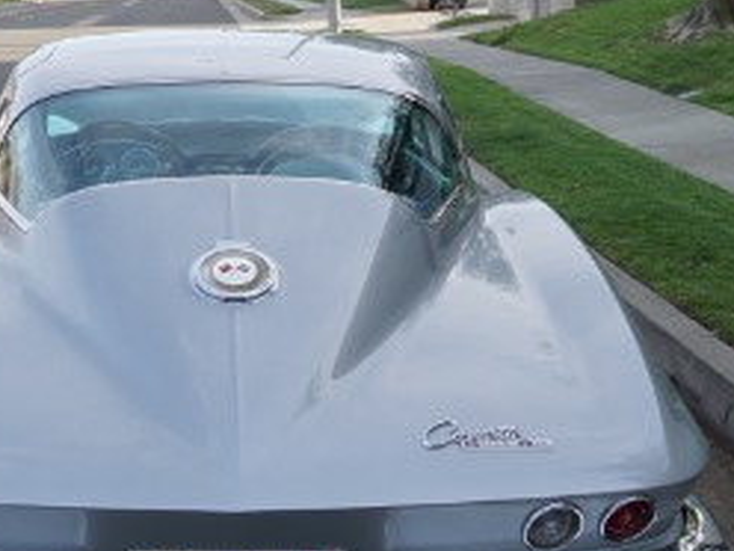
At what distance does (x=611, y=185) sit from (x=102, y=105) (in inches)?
214

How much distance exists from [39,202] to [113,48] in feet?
3.71

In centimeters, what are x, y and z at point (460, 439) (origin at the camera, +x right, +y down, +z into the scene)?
(18, 33, 287)

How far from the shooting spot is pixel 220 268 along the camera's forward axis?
328 cm

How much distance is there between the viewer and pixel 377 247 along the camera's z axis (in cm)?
351

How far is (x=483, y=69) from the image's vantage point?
18.4 metres

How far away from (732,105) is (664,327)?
7.77 meters

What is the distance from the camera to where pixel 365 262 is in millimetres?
3429

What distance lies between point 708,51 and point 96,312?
13.9 m

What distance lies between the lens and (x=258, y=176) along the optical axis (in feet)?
12.4

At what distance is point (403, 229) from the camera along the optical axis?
145 inches

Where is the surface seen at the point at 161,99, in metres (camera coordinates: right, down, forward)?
(-0.61, -0.52, 4.23)

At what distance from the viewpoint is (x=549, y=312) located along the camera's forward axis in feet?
11.4

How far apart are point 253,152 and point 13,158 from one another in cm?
72

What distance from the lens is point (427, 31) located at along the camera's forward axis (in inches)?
1115

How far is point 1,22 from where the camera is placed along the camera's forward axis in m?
46.8

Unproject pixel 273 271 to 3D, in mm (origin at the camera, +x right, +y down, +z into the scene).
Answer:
(-216, -10, 3296)
